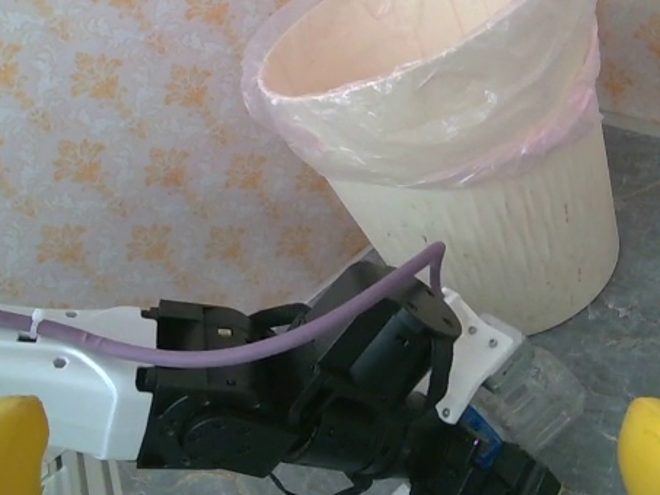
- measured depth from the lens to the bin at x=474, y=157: 38.1 centimeters
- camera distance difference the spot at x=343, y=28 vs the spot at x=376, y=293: 27.0 centimeters
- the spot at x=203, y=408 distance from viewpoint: 28.0 centimeters
